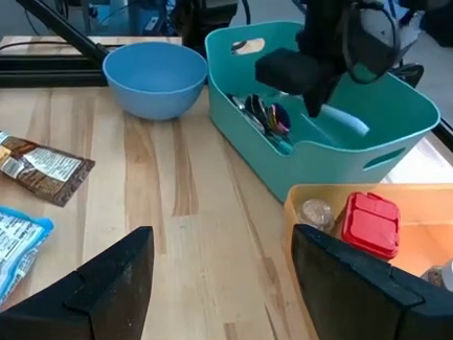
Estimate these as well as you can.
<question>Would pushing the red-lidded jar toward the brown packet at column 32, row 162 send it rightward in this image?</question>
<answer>no</answer>
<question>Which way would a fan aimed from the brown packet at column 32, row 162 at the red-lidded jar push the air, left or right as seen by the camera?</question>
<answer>right</answer>
